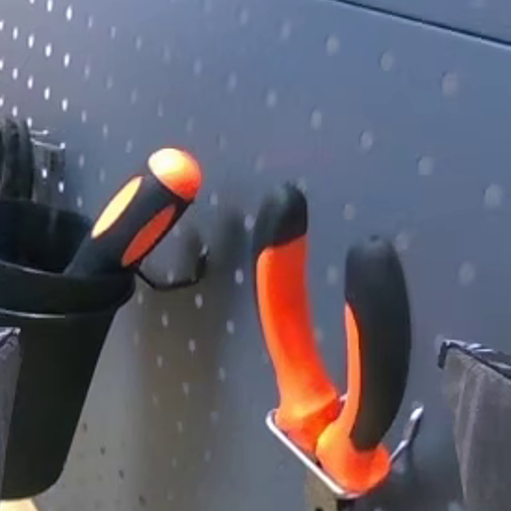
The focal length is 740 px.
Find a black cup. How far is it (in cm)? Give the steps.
Pixel: (21, 235)
Opposite edges: (38, 205), (38, 493)
Size in the image = 493 - 205 = 288 px
Physical size ≈ 13.2 cm
Distance from the camera = focal length × physical size / size in the image = 740 × 13.2 / 288 = 33.9 cm
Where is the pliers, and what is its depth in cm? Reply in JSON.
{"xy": [335, 432], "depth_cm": 21.9}
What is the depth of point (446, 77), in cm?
21.0
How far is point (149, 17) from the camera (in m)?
0.326
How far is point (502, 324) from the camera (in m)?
0.210
